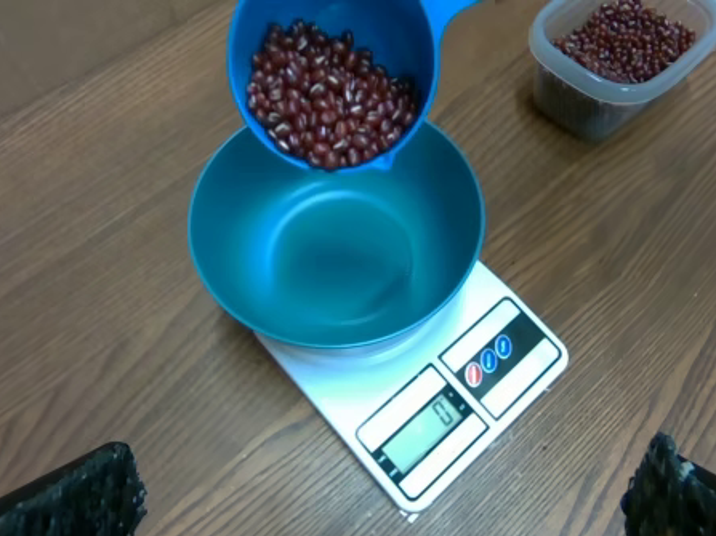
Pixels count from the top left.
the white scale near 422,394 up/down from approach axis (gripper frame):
Down by 134 millimetres.
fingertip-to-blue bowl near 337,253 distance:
270 millimetres.
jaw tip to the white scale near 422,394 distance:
240 millimetres.
